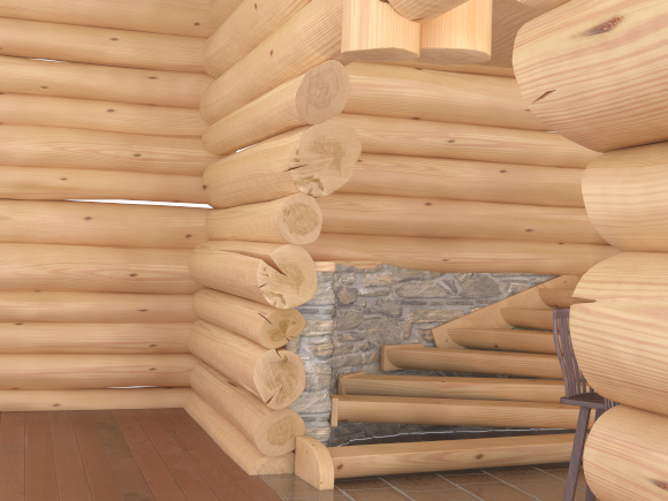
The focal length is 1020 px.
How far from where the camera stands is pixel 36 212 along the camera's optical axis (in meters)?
9.77

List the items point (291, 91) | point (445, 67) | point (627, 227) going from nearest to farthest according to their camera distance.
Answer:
1. point (627, 227)
2. point (291, 91)
3. point (445, 67)

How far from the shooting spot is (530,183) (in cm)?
910

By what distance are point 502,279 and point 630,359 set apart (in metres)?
6.56

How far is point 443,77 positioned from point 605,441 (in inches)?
248

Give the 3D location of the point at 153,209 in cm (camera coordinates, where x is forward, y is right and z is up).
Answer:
(1014, -175, 41)

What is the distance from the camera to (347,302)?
839 centimetres

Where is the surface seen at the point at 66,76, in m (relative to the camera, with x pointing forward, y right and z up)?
(9.67, -2.47, 1.62)

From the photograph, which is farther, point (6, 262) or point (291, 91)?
point (6, 262)

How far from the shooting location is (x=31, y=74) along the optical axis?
31.4 ft

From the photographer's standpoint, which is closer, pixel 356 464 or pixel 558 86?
pixel 558 86

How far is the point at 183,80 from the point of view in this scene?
32.8 feet

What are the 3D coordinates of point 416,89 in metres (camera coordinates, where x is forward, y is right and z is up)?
(8.71, 0.71, 1.38)

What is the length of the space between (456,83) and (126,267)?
360 centimetres

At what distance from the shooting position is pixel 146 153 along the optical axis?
32.6 feet

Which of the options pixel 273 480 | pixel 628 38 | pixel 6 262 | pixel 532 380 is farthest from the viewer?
pixel 6 262

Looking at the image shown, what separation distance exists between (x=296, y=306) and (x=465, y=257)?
2177mm

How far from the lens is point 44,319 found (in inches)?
386

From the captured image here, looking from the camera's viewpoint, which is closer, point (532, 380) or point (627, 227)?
point (627, 227)

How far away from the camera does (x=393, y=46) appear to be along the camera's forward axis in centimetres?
500

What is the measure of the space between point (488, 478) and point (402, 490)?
751 mm

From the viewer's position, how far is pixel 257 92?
7963mm

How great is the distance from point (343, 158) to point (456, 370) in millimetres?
2522
